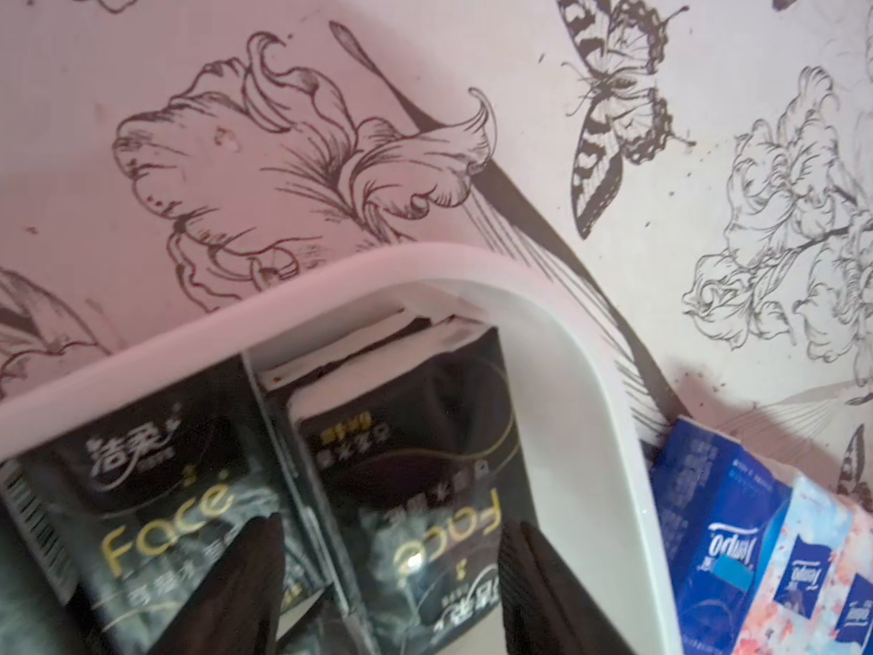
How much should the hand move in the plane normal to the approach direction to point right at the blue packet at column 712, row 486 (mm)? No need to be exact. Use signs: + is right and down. (114, 54)
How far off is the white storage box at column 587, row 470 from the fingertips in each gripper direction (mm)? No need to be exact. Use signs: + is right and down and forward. (44, 0, 17)
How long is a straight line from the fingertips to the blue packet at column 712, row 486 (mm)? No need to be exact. 140
